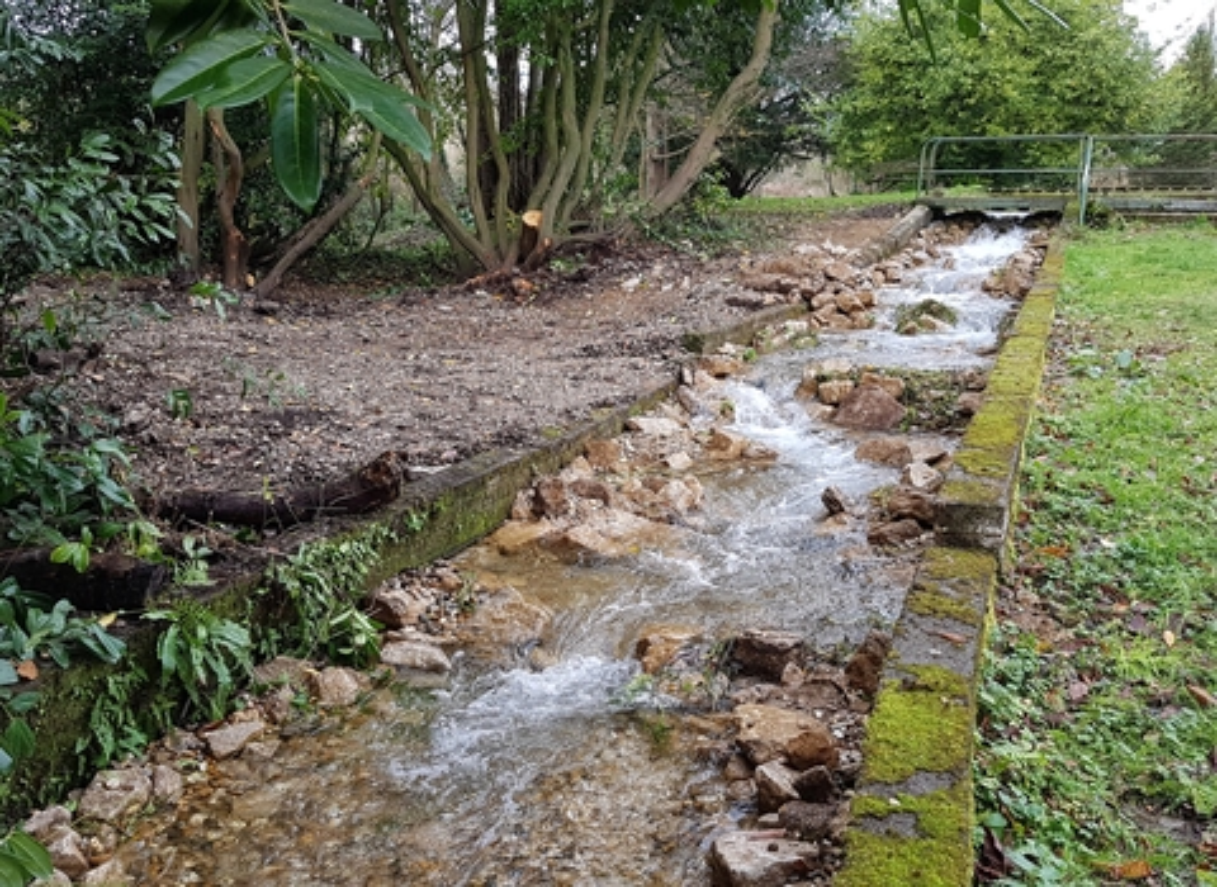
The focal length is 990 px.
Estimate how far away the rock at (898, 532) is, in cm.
428.5
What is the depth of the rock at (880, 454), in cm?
545.5
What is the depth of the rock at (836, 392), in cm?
648.8
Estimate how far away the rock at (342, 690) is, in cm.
316.2
